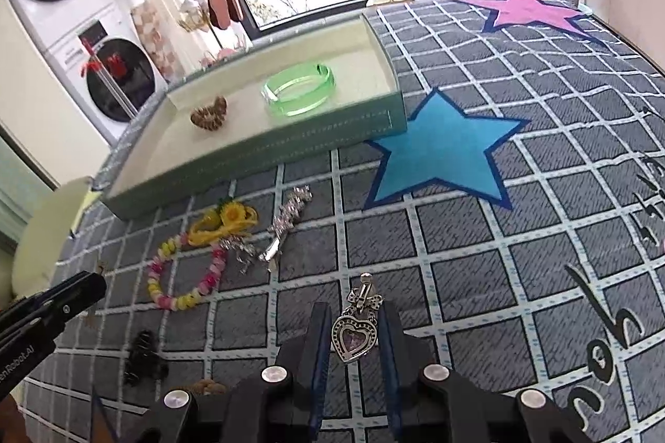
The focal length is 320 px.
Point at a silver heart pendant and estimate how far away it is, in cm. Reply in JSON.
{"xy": [353, 336], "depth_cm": 12.7}
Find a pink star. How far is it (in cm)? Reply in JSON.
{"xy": [513, 10], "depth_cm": 32.5}
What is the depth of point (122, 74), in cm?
121.3
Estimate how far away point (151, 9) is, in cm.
122.7
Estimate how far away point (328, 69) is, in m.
0.279
